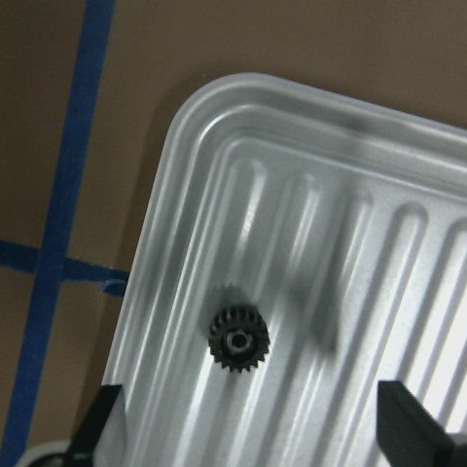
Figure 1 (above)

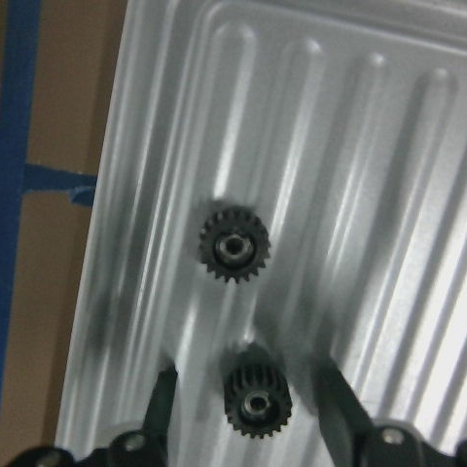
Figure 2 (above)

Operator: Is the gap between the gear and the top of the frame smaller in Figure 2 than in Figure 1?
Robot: Yes
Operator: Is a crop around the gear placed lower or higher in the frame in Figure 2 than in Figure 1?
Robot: Higher
